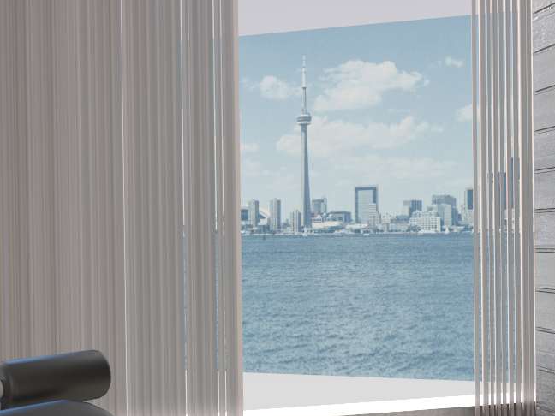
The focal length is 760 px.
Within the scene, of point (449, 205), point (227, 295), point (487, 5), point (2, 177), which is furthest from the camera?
point (449, 205)

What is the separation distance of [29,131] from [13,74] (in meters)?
0.19

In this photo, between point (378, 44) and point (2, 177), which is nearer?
point (2, 177)

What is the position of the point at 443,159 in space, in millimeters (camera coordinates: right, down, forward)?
(6700, -1945, 31214)

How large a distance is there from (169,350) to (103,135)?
774 mm

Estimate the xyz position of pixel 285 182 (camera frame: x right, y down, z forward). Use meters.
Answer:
(0.34, -1.08, 32.76)

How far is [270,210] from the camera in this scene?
32873 mm

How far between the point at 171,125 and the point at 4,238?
26.7 inches

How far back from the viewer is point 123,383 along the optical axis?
8.45 feet

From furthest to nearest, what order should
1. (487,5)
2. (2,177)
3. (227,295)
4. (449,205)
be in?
(449,205) > (487,5) > (227,295) > (2,177)

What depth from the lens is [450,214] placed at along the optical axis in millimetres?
31055

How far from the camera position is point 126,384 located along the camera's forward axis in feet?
8.52

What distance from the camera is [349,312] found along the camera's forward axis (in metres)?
31.9

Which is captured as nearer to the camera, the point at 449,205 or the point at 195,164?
the point at 195,164

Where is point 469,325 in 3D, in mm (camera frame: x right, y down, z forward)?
(7730, 4748, 30720)

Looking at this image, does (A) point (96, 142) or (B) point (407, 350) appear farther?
(B) point (407, 350)

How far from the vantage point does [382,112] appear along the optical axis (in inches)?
1255

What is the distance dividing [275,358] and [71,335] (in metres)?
30.7

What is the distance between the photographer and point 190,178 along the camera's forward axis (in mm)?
2687

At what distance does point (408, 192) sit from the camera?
103 ft

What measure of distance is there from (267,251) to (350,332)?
4953mm

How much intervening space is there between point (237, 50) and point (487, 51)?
98 cm

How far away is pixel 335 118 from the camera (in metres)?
32.3
